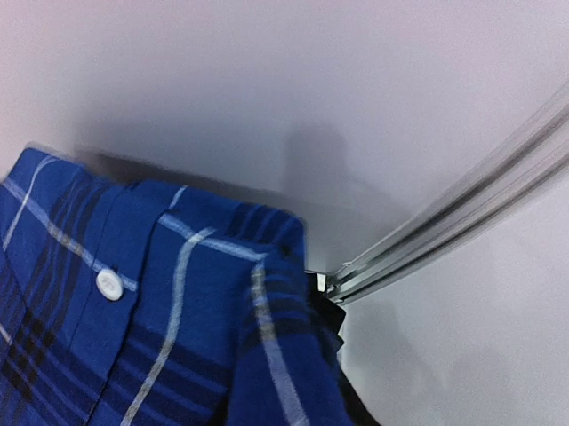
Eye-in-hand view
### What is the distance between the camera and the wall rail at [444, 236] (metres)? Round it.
0.21 m

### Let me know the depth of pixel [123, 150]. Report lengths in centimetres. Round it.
20 cm

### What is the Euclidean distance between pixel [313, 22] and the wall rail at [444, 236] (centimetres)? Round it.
18 cm

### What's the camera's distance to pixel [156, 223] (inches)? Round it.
6 in

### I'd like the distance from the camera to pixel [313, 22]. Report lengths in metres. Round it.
0.11 m

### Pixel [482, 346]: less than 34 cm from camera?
yes

